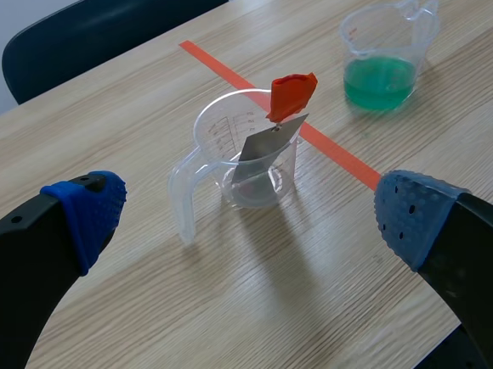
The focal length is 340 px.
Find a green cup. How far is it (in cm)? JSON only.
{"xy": [382, 51], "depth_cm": 32.5}
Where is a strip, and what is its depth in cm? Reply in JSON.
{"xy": [247, 153], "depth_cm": 25.5}
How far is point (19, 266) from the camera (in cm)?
7.4
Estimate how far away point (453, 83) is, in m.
0.386
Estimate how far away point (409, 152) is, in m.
0.338
